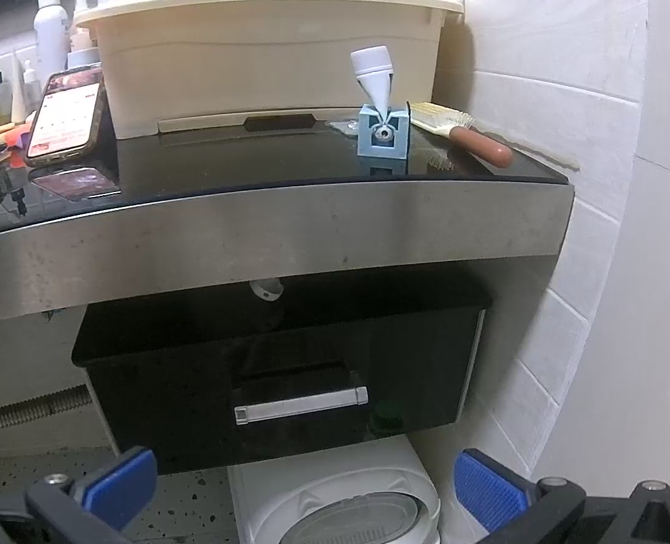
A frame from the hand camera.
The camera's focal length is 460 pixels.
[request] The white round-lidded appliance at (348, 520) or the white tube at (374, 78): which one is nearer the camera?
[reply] the white tube
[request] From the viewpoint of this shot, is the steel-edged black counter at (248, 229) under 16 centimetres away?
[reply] no
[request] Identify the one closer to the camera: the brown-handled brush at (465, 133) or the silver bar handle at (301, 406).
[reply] the brown-handled brush
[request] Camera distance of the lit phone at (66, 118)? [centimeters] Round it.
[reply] about 42 centimetres
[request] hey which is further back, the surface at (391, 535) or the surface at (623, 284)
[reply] the surface at (391, 535)
